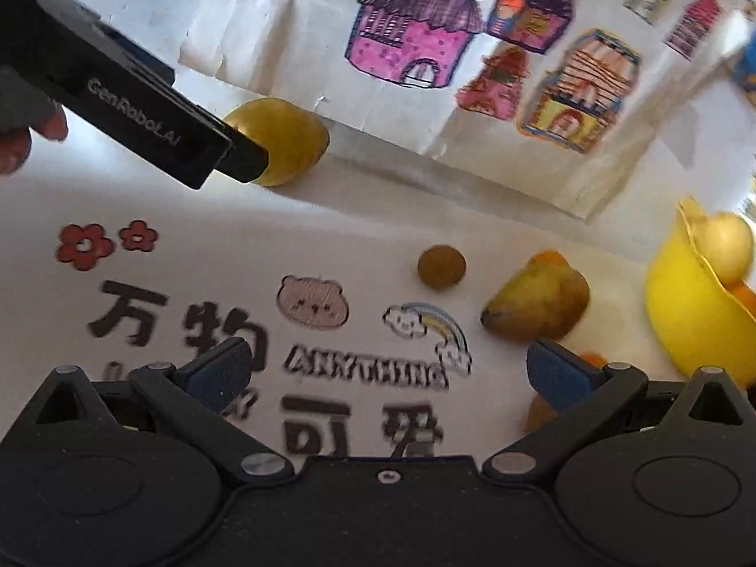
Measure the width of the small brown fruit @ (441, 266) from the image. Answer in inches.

Approx. 1 inch.

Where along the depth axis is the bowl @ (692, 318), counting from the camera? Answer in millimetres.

Approx. 286 millimetres.

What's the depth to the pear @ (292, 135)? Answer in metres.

Approx. 0.24 metres.

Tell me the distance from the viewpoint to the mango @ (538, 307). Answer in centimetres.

Approx. 24 centimetres.

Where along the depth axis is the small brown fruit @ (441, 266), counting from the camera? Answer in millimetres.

Approx. 257 millimetres.

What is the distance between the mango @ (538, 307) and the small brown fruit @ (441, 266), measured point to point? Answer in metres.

Approx. 0.06 metres.

